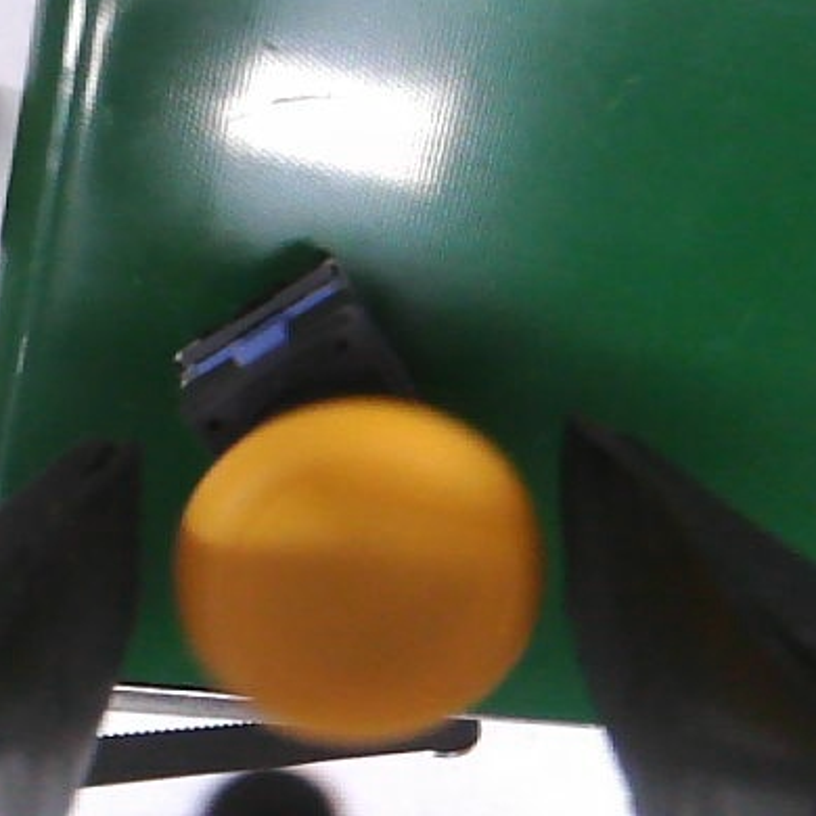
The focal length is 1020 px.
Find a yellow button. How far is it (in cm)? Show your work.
Pixel: (358, 549)
Edges: (176, 570), (540, 570)
Apparent size = 540 - 176 = 364 px
Real size ~ 4.6 cm
Depth = focal length * real size / apparent size = 1020 * 4.6 / 364 = 12.9 cm
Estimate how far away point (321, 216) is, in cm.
17.4
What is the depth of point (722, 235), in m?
0.186
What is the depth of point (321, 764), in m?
0.273
